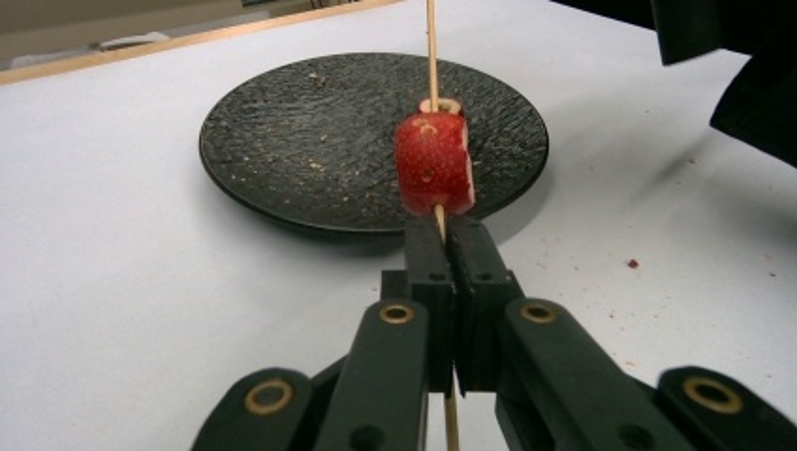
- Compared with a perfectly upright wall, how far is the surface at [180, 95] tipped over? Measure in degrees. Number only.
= 90
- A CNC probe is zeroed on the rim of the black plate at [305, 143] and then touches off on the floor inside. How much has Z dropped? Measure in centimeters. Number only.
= 1.4
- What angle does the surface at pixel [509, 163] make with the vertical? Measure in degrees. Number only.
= 71
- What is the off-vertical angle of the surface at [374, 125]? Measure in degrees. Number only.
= 87
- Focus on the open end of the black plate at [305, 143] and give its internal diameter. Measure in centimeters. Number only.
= 18.9
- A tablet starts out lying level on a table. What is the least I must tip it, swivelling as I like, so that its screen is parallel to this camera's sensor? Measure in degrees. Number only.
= 46
